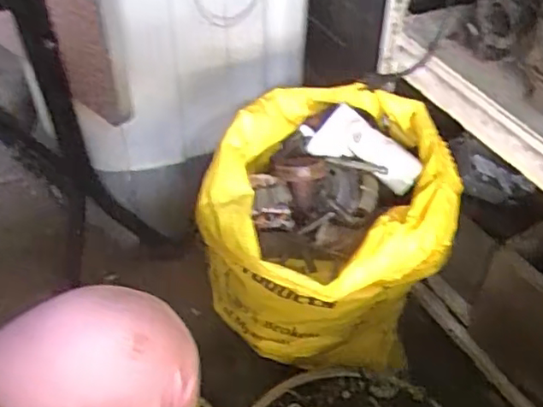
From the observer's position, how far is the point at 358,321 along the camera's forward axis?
80.1 cm

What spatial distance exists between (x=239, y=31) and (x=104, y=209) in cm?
35.9

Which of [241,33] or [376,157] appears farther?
[241,33]

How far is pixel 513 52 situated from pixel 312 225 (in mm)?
315

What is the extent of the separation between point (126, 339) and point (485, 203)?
0.75 metres

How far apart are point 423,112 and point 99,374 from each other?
0.52 meters

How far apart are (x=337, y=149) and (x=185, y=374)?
16.04 inches

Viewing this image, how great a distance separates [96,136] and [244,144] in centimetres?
25.5

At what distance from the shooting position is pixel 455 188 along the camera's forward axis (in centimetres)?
71.7

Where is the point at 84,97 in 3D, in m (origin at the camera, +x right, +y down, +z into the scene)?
(-0.223, -0.127, 0.758)

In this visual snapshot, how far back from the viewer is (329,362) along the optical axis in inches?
34.17

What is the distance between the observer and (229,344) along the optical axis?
3.077ft

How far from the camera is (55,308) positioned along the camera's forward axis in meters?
0.40

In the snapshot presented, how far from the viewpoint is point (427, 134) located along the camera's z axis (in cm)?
74.6

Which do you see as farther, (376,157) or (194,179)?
(194,179)

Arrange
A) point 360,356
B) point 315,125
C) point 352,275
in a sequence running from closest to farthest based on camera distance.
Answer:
point 352,275, point 315,125, point 360,356

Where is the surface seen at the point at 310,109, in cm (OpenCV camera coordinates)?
(5.1, -12.2, 78.3)

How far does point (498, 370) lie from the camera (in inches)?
33.53

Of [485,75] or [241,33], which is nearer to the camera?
[485,75]

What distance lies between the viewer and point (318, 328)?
30.99 inches

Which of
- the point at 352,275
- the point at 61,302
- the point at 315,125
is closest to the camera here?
the point at 61,302

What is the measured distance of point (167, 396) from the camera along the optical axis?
38.7 centimetres

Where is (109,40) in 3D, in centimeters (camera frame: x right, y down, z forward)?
(-17.0, -17.2, 66.7)
